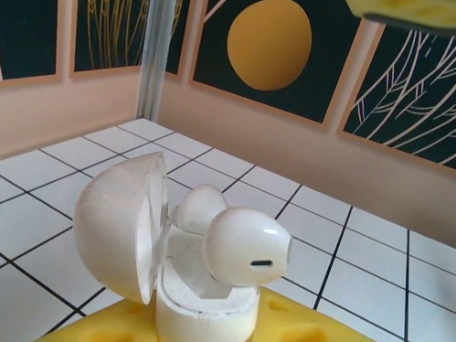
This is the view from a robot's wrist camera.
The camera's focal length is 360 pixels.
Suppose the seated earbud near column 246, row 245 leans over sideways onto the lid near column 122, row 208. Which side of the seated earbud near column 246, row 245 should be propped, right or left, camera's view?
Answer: left
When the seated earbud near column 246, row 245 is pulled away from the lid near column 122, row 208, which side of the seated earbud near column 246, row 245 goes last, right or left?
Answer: left
